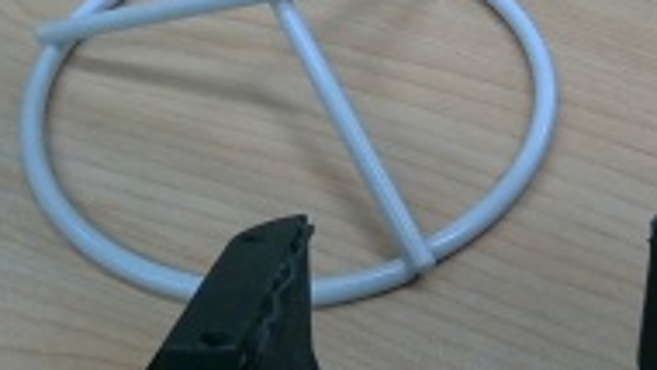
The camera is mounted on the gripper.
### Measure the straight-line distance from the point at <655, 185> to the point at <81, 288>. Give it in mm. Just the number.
134

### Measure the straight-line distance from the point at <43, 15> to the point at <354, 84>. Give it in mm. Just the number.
95

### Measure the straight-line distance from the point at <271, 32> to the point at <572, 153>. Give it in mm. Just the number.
91

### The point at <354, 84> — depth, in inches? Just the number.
8.0

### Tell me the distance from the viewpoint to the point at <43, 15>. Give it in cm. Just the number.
23.0

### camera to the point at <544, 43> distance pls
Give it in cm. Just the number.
20.2

